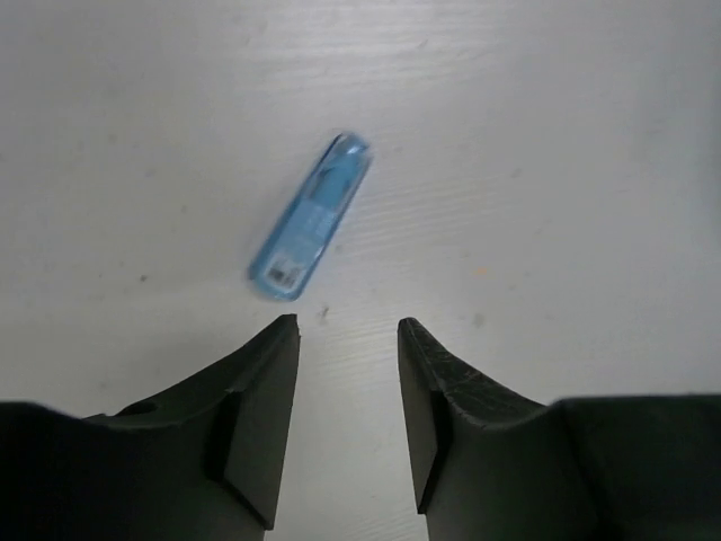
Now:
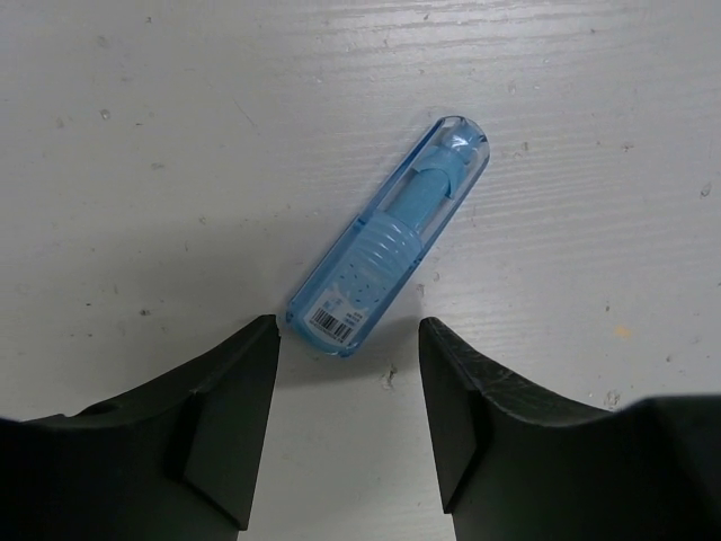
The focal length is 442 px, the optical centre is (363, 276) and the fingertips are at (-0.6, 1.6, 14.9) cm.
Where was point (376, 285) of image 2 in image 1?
[308, 247]
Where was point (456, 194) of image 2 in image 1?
[354, 183]
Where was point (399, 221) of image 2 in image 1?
[319, 203]
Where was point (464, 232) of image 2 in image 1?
[363, 208]
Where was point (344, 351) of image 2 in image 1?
[292, 296]
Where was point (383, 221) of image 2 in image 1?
[309, 205]
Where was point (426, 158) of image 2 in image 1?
[330, 161]
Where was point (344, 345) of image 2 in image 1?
[291, 291]
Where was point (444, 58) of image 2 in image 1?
[339, 95]
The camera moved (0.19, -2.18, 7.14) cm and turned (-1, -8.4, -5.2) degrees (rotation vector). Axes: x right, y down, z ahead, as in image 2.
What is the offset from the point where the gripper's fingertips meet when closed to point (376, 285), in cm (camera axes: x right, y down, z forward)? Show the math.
Match in image 1: (308, 247)
Lens distortion: small
With the camera's turn undone = (308, 247) rotated by (1, 8.4, 5.2) degrees = (376, 238)
Shift in y = 238 - 285 = -47 px
Pixels from centre = 238 - 276 = -38 px
Depth = (focal length * move down - pixels from centre * move ahead) / shift = (442 * (-2.18) - (-38) * 7.14) / (-47) = (-963.56 - (-271.32)) / (-47) = -692.24 / (-47) = 14.7 cm
Right of the camera = (x - centre x) * depth / focal length = (376 - 363) * 14.7 / 442 = 0.4 cm
Down from the camera = (y - centre y) * depth / focal length = (285 - 276) * 14.7 / 442 = 0.3 cm
From the fingertips = (right, down, depth) - fingertips = (0.4, 0.3, 14.7) - (-0.6, 1.6, 14.9) = (1.0, -1.3, -0.2) cm
Between the fingers? maybe
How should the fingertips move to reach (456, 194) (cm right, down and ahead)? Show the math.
Match in image 1: (354, 183)
Lens distortion: small
With the camera's turn undone = (354, 183) rotated by (1, 8.4, 5.2) degrees = (428, 177)
Shift in x = 428 - 456 = -28 px
Pixels from centre = 428 - 363 = 65 px
Depth = (focal length * move right - pixels from centre * move ahead) / shift = (442 * 0.19 - 65 * 7.14) / (-28) = (83.98 - 464.1) / (-28) = -380.12 / (-28) = 13.6 cm
Right of the camera = (x - centre x) * depth / focal length = (456 - 363) * 13.6 / 442 = 2.9 cm
Down from the camera = (y - centre y) * depth / focal length = (194 - 276) * 13.6 / 442 = -2.5 cm
From the fingertips = (right, down, depth) - fingertips = (2.9, -2.5, 13.6) - (-0.6, 1.6, 14.9) = (3.5, -4.1, -1.3) cm
Between the fingers? no
